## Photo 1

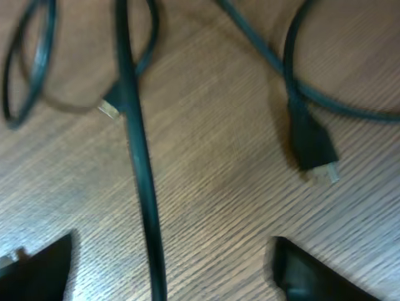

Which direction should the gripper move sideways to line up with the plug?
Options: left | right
right
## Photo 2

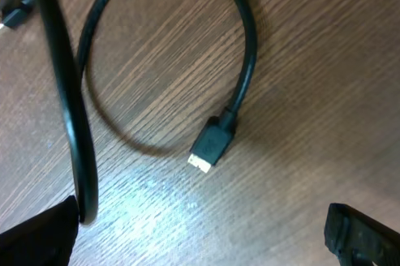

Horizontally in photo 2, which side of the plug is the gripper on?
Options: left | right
right
